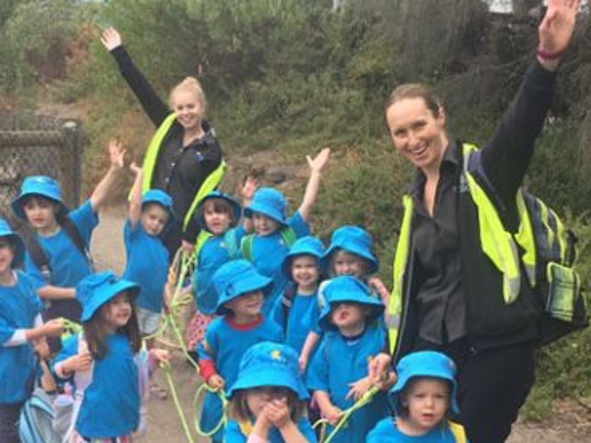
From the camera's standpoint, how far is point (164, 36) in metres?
14.5

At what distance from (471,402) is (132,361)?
62.0 inches

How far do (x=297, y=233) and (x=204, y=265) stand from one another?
27.4 inches

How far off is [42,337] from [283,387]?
1910 mm

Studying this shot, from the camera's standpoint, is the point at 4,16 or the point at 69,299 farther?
the point at 4,16

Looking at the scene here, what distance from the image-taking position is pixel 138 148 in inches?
575

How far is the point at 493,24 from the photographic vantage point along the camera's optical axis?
9895 millimetres

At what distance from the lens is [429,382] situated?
3.00m

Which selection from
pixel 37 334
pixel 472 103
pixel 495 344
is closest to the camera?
pixel 495 344

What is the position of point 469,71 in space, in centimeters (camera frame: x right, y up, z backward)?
(195, 166, -987)

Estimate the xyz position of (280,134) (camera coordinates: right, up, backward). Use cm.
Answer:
(-24, 133, -1345)

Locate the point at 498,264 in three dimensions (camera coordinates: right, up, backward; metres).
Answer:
(0.70, -0.15, -2.96)

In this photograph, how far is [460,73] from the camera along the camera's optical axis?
33.9 feet

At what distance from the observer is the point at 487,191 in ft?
9.73

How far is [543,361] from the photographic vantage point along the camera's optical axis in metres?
6.40

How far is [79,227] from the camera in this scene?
5326mm

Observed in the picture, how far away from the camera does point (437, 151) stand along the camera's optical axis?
122 inches

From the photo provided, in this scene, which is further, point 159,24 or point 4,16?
point 159,24

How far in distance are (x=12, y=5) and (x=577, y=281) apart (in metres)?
7.97

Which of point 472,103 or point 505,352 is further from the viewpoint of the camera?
point 472,103

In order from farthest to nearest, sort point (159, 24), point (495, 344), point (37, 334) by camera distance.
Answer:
1. point (159, 24)
2. point (37, 334)
3. point (495, 344)

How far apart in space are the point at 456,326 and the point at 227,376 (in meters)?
1.33

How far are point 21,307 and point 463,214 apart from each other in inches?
96.1
